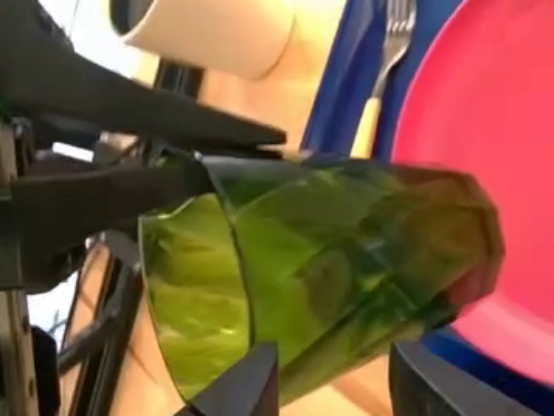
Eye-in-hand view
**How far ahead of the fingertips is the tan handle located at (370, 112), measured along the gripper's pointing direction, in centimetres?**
30.5 cm

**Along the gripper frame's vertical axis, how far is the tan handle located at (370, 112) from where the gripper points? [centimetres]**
3.7 cm up

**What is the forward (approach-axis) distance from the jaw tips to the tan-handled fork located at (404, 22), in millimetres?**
322 mm

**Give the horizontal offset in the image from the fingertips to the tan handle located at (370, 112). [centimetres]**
4.7 cm right

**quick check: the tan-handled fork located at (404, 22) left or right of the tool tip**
right

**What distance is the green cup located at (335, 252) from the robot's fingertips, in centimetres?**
4.4 cm

